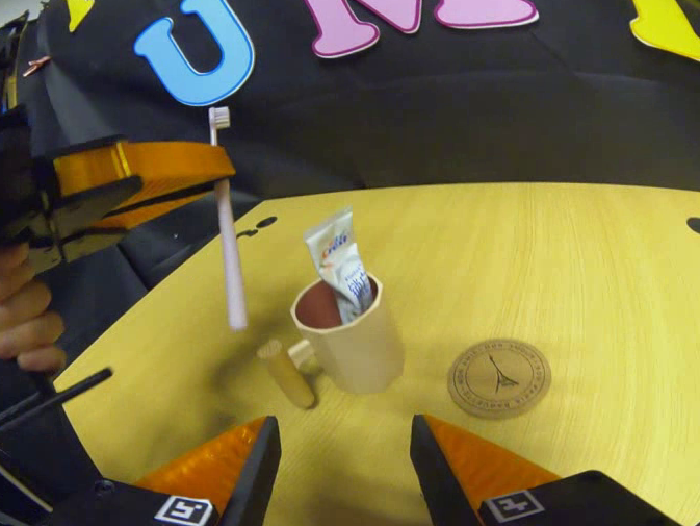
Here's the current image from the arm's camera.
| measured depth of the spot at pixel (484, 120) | 470 millimetres. |
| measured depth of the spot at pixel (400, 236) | 499 millimetres. |
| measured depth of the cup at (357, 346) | 235 millimetres. |
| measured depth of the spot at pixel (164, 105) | 639 millimetres. |
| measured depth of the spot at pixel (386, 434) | 227 millimetres. |
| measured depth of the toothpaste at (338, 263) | 243 millimetres. |
